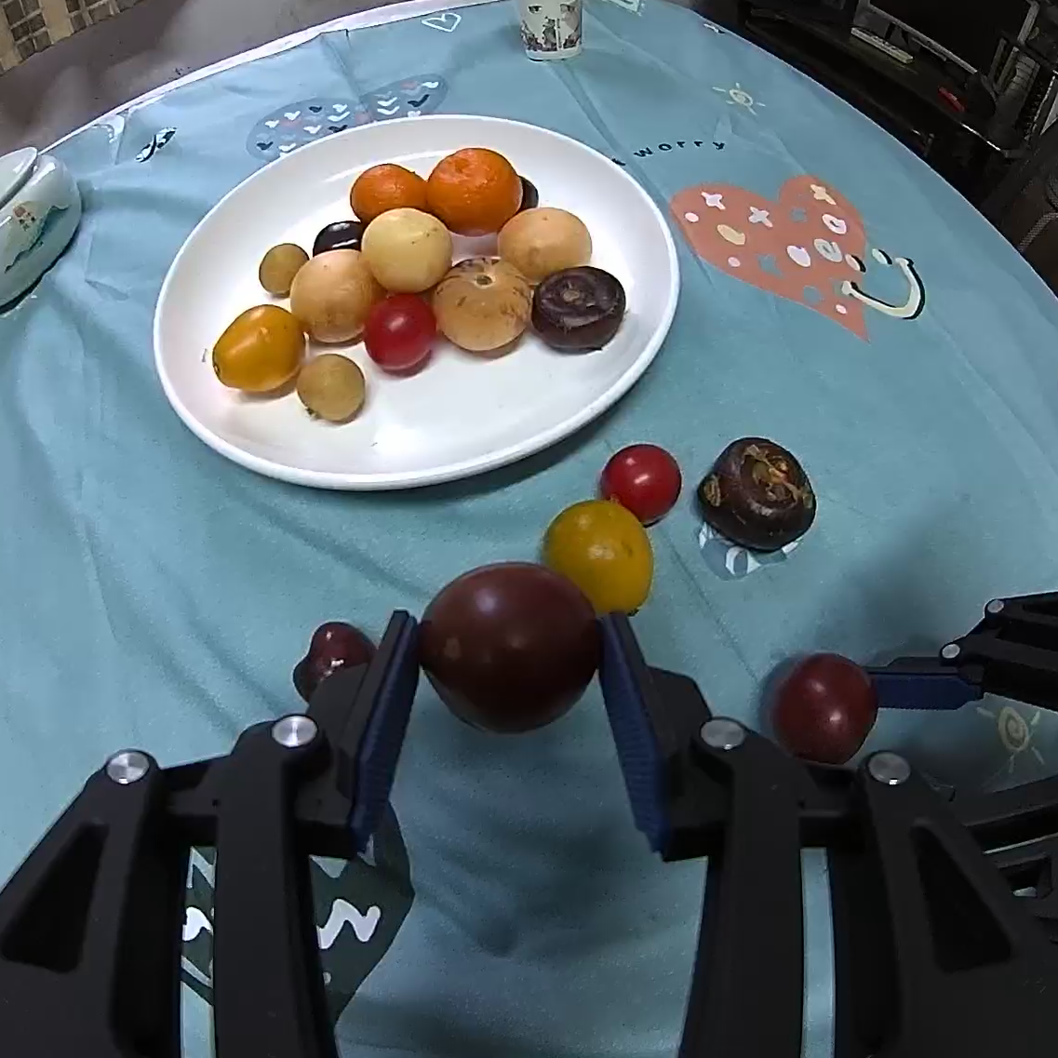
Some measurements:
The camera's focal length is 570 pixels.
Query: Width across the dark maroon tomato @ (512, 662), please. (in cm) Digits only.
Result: 3.7
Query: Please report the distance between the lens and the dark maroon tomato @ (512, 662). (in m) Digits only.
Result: 0.107
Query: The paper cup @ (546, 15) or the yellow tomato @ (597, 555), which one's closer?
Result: yellow tomato
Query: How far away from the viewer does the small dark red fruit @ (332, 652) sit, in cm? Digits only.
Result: 17.5
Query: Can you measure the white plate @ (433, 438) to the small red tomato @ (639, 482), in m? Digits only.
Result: 0.084
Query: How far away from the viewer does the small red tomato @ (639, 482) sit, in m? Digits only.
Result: 0.202
